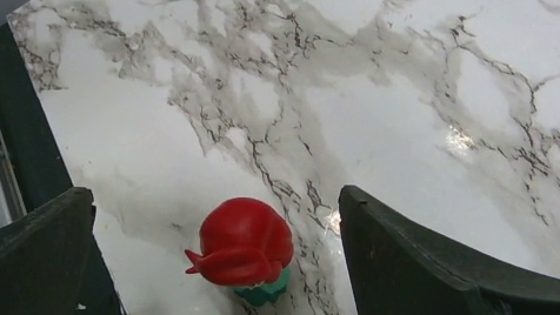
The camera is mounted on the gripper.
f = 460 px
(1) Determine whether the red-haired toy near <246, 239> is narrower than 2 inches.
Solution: Yes
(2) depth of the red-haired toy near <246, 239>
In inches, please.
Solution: I'd say 6.3 inches.
